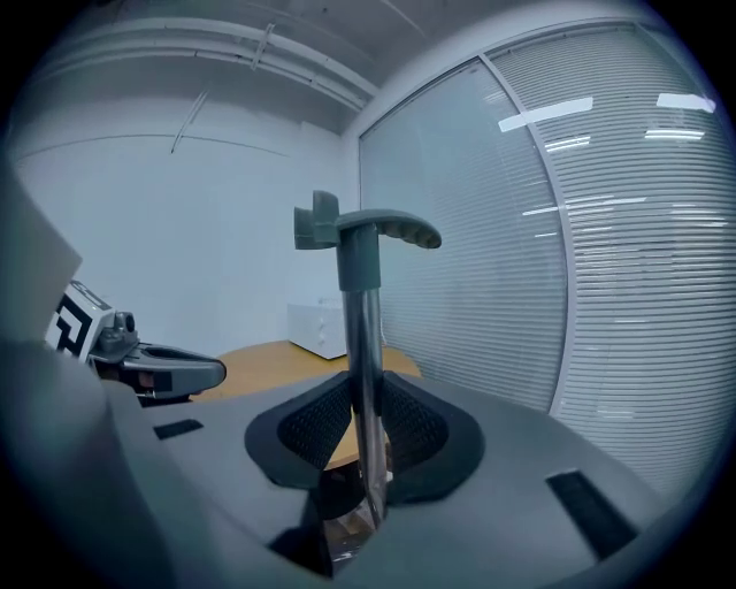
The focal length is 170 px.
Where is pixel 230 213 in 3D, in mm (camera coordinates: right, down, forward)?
(-812, -447, 787)

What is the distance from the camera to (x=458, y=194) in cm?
61.7

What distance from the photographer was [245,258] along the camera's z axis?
0.86 metres

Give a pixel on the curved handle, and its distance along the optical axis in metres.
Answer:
(369,229), 0.086 metres

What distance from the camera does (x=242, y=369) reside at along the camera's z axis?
1.820ft

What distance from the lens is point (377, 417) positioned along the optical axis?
9.9 cm

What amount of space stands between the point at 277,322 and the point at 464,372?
102.8cm

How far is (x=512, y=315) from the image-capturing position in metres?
0.49

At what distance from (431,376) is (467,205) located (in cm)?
75.0

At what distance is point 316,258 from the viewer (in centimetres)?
115.0

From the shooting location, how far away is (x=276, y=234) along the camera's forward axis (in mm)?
972

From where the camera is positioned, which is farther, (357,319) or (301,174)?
(301,174)

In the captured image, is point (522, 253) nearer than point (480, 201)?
Yes

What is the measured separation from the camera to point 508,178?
1.513 ft

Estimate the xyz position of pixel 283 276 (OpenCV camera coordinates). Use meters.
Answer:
(-0.546, -0.087, 1.006)

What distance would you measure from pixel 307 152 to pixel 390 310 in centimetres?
131.9

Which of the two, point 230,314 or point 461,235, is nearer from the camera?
point 461,235

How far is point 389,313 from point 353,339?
32.63 inches
